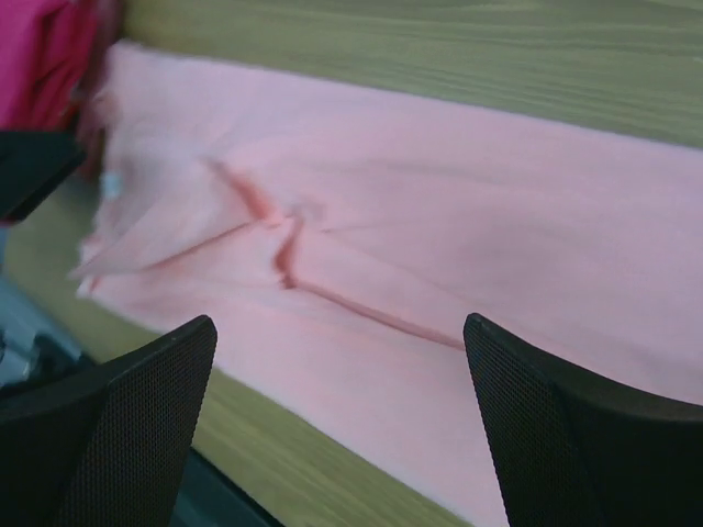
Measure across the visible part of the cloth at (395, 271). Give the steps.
Actual size ≈ 23.9 cm
Endpoints: (362, 454), (427, 100)
Size in the image = √((427 - 362)² + (454 - 100)²) = 360 px
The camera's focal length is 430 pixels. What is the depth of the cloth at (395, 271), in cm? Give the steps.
Distance from the camera = focal length × actual size / size in the image = 430 × 23.9 / 360 = 28.5 cm
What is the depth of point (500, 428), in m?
0.11
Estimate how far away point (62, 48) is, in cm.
36.8
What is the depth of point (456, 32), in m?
0.25
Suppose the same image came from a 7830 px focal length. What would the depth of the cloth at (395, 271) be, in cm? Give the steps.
Distance from the camera = focal length × actual size / size in the image = 7830 × 23.9 / 360 = 519.8 cm
